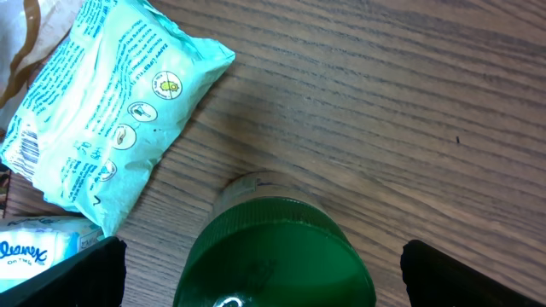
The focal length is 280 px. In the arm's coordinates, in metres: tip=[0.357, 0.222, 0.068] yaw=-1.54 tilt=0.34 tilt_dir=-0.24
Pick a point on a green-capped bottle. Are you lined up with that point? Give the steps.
Green-capped bottle: pixel (274, 258)
Going straight down, the gripper lands at: (270, 253)
Gap right in the picture ≈ 0.000 m
Gap up in the picture ≈ 0.004 m
Picture right, in the arm's axes = (cos(yaw), sin(yaw)) = (cos(-1.54), sin(-1.54)) = (0.031, -1.000)
Picture up, in the arm's axes = (-sin(yaw), cos(yaw)) = (1.000, 0.031)
Move = gap right × picture right + gap up × picture up = 0.000 × (0.031, -1.000) + 0.004 × (1.000, 0.031) = (0.004, 0.000) m
Target = tip + move = (0.357, 0.222) + (0.004, 0.000) = (0.361, 0.222) m
Length of the move = √(0.004² + 0.000²) = 0.004 m
Lined up (within 0.02 m)? 0.004 < 0.02, so yes
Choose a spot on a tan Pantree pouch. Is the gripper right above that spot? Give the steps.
Tan Pantree pouch: pixel (37, 20)
Going straight down, the gripper lands at: (270, 253)
Gap right in the picture ≈ -0.113 m
Gap up in the picture ≈ 0.095 m
Picture right, in the arm's axes = (cos(yaw), sin(yaw)) = (cos(-1.54), sin(-1.54)) = (0.031, -1.000)
Picture up, in the arm's axes = (-sin(yaw), cos(yaw)) = (1.000, 0.031)
Move = gap right × picture right + gap up × picture up = -0.113 × (0.031, -1.000) + 0.095 × (1.000, 0.031) = (0.091, 0.116) m
Target = tip + move = (0.357, 0.222) + (0.091, 0.116) = (0.448, 0.338) m
Length of the move = √(0.091² + 0.116²) = 0.147 m
Lined up (within 0.02 m)? 0.147 ≥ 0.02, so no
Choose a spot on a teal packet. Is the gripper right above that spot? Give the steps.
Teal packet: pixel (128, 76)
Going straight down, the gripper lands at: (270, 253)
Gap right in the picture ≈ -0.059 m
Gap up in the picture ≈ 0.065 m
Picture right, in the arm's axes = (cos(yaw), sin(yaw)) = (cos(-1.54), sin(-1.54)) = (0.031, -1.000)
Picture up, in the arm's axes = (-sin(yaw), cos(yaw)) = (1.000, 0.031)
Move = gap right × picture right + gap up × picture up = -0.059 × (0.031, -1.000) + 0.065 × (1.000, 0.031) = (0.063, 0.061) m
Target = tip + move = (0.357, 0.222) + (0.063, 0.061) = (0.420, 0.283) m
Length of the move = √(0.063² + 0.061²) = 0.088 m
Lined up (within 0.02 m)? 0.088 ≥ 0.02, so no
